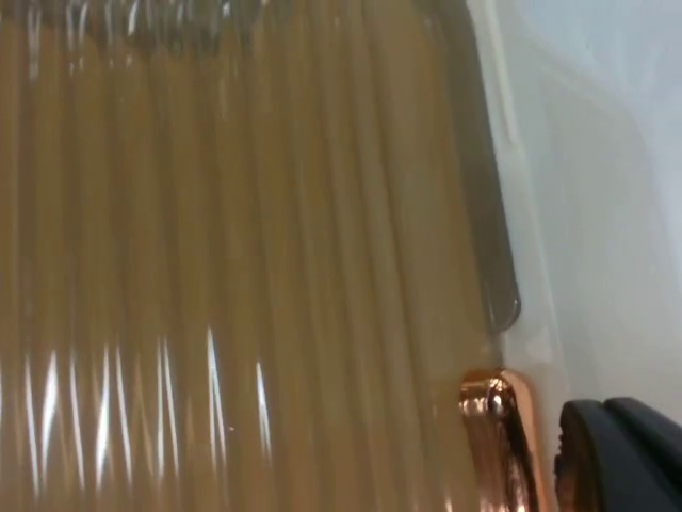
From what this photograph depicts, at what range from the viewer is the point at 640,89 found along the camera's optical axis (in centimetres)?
25.3

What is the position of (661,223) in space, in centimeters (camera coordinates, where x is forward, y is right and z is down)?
(24.3, 11.7, -1.6)

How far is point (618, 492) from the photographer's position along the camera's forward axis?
0.083 metres

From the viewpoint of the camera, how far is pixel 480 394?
0.137m

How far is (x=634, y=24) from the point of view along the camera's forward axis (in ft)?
0.841

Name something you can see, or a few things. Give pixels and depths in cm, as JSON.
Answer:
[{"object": "copper-coloured metal fitting", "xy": [496, 432], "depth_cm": 13.5}]

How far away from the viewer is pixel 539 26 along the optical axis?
286 mm

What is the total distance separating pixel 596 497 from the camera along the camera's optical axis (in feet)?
0.278

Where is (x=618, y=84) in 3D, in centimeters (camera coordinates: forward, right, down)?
(25.9, 10.7, -7.2)

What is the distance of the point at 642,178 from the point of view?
0.815 ft

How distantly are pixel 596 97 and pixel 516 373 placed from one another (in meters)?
0.160

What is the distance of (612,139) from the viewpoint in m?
0.248
